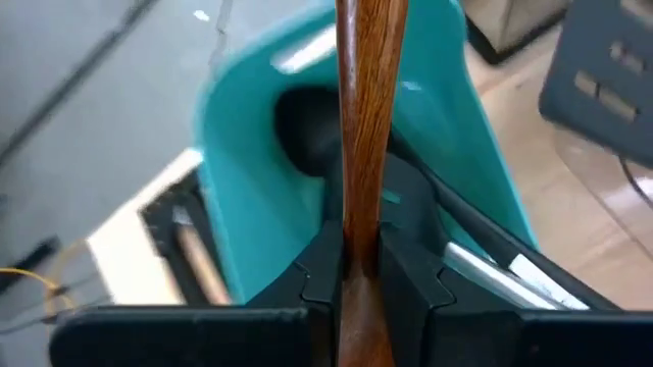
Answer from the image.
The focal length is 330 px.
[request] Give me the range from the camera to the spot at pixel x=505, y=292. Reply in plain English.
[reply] Roughly 194mm.
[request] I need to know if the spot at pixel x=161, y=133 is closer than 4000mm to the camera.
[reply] yes
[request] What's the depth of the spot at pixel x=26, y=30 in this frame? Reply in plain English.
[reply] Roughly 1958mm from the viewpoint.
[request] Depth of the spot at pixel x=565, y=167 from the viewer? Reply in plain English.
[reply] It's 258mm away.
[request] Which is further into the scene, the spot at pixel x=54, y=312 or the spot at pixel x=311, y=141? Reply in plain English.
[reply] The spot at pixel x=54, y=312 is farther.
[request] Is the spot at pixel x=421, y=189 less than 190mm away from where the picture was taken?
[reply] no
